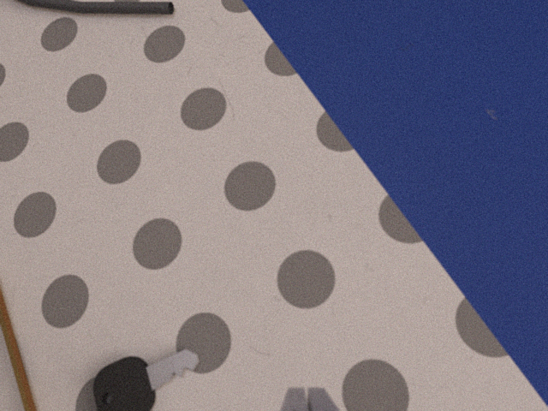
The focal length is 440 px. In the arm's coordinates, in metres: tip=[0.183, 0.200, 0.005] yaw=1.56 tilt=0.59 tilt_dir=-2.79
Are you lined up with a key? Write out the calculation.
Key: at (137, 381)
Where the gripper would land: (326, 389)
Error right in the picture ≈ -0.069 m
Error up in the picture ≈ 0.001 m
Picture right, in the arm's axes = (cos(yaw), sin(yaw)) = (cos(1.56), sin(1.56)) = (0.011, 1.000)
Picture up, in the arm's axes = (-sin(yaw), cos(yaw)) = (-1.000, 0.011)
Move = error right × picture right + error up × picture up = -0.069 × (0.011, 1.000) + 0.001 × (-1.000, 0.011) = (-0.002, -0.069) m
Target = tip + move = (0.183, 0.200) + (-0.002, -0.069) = (0.181, 0.131) m
Length of the move = √((-0.002)² + (-0.069)²) = 0.069 m
Lined up (within 0.02 m)? 0.069 ≥ 0.02, so no
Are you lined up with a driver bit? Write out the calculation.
Driver bit: at (15, 357)
Where the gripper would land: (326, 389)
Error right in the picture ≈ -0.123 m
Error up in the picture ≈ 0.009 m
Picture right, in the arm's axes = (cos(yaw), sin(yaw)) = (cos(1.56), sin(1.56)) = (0.011, 1.000)
Picture up, in the arm's axes = (-sin(yaw), cos(yaw)) = (-1.000, 0.011)
Move = error right × picture right + error up × picture up = -0.123 × (0.011, 1.000) + 0.009 × (-1.000, 0.011) = (-0.010, -0.123) m
Target = tip + move = (0.183, 0.200) + (-0.010, -0.123) = (0.173, 0.077) m
Length of the move = √((-0.010)² + (-0.123)²) = 0.123 m
Lined up (within 0.02 m)? 0.123 ≥ 0.02, so no
